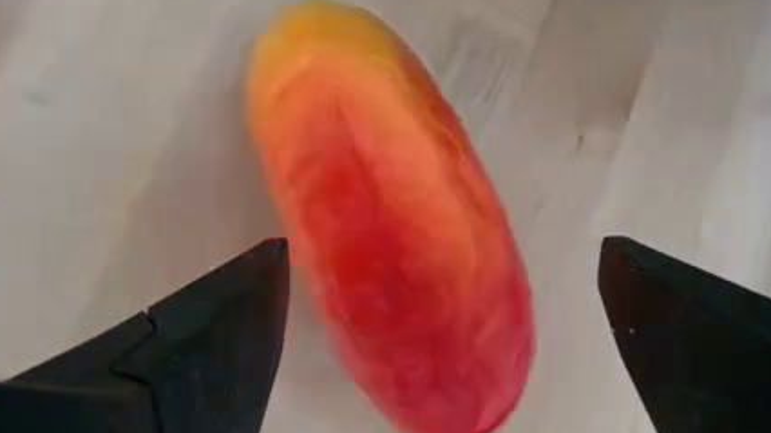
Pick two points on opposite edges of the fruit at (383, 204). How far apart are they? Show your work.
Actual span ~ 11.0 cm
Edges: (290, 10), (493, 432)
Apparent span = sqrt((493 - 290)**2 + (432 - 10)**2) = 468 px
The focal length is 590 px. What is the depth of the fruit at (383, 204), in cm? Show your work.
Distance from the camera = focal length * actual span / apparent span = 590 * 11.0 / 468 = 13.9 cm
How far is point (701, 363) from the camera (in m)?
0.077
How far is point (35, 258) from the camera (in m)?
0.150
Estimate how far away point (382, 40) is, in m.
0.138
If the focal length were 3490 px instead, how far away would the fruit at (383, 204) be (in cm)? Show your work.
Distance from the camera = focal length * actual span / apparent span = 3490 * 11.0 / 468 = 82.0 cm
